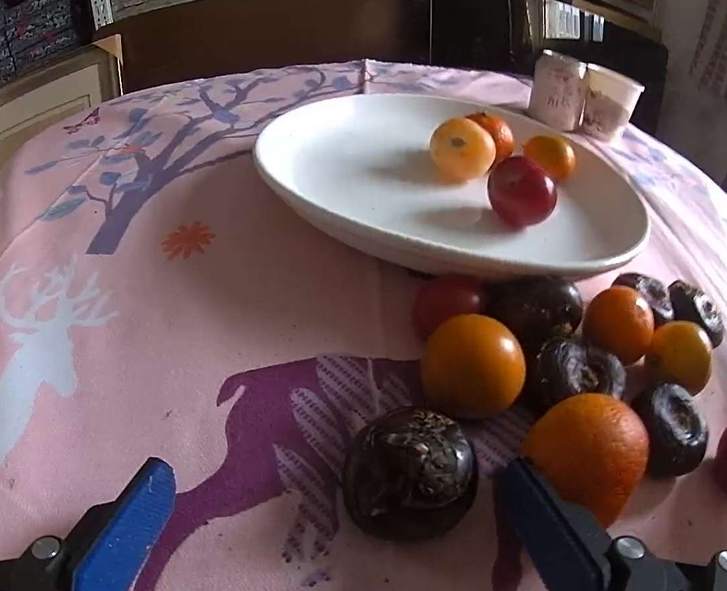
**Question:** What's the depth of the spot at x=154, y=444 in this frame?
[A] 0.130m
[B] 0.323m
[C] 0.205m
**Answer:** [A] 0.130m

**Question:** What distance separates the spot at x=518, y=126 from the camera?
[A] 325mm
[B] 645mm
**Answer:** [A] 325mm

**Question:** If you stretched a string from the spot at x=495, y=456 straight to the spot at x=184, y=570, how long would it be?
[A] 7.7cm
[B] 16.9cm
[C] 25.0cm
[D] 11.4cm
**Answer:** [D] 11.4cm

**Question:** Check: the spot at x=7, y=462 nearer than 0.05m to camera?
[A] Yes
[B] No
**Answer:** [B] No

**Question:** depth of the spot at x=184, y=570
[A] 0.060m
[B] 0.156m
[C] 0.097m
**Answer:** [C] 0.097m

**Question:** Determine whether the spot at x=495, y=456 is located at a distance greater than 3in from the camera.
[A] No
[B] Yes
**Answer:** [B] Yes

